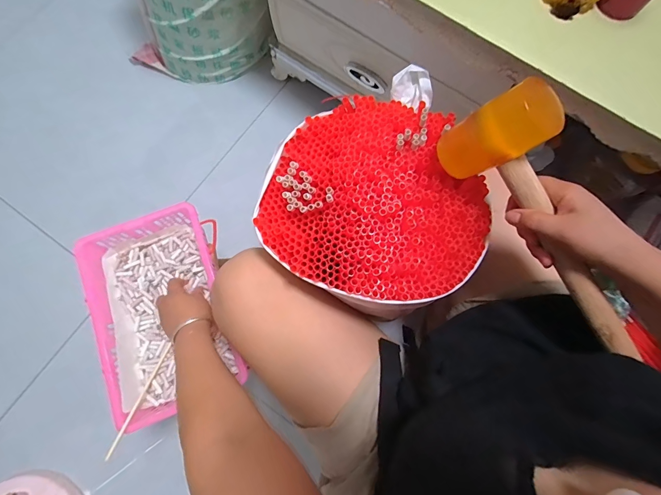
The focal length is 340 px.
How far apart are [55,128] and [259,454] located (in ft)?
3.742

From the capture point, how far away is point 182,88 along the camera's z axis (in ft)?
3.413

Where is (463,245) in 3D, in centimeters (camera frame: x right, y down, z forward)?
(15.7, -0.2, 39.4)

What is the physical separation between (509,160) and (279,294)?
0.990 feet

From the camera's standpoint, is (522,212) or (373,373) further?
(373,373)

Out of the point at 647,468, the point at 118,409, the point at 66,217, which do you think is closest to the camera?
the point at 647,468

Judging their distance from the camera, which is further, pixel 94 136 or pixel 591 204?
pixel 94 136

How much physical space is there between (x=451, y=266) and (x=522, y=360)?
0.405 feet

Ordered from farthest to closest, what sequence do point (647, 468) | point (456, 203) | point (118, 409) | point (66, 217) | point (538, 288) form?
point (66, 217), point (118, 409), point (538, 288), point (456, 203), point (647, 468)

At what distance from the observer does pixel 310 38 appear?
2.573 feet

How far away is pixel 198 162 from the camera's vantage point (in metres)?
1.062

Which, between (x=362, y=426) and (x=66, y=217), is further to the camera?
(x=66, y=217)

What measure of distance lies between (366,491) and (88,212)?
996 millimetres

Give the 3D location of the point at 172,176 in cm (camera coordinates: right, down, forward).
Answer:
(-48.1, -22.0, 105.8)

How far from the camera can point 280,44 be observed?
2.886 ft

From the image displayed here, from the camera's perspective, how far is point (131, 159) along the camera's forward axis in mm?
1028

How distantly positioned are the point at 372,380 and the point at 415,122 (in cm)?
33.4

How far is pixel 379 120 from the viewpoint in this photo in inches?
16.66

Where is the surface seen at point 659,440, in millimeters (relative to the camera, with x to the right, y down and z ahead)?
(220, 129, 227)

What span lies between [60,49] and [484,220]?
138.7 centimetres

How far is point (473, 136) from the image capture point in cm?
34.5

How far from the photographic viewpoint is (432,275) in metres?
0.387

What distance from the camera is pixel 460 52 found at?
1.756 feet
